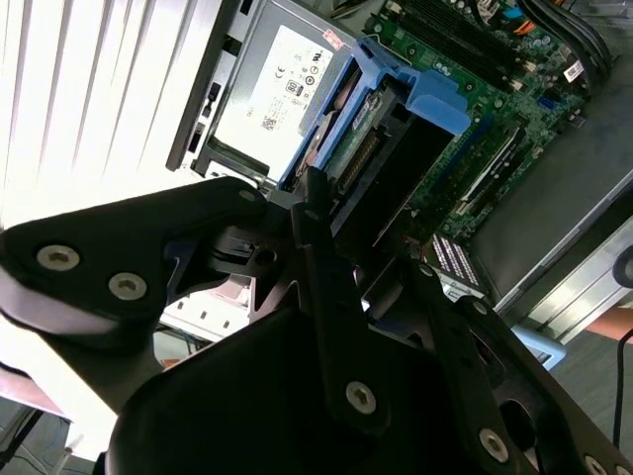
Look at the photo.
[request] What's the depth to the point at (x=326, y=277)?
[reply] 8.8 centimetres
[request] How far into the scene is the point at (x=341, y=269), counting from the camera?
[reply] 9.4 centimetres
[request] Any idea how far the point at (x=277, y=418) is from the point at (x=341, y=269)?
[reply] 4.0 centimetres
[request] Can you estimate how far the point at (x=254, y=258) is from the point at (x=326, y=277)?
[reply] 3.2 centimetres
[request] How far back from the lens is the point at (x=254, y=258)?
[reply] 11.3 centimetres
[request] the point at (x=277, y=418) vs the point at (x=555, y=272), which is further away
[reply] the point at (x=555, y=272)
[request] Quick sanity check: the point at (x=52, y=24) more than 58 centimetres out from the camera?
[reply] no
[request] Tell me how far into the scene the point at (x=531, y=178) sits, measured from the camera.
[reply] 44.9 centimetres
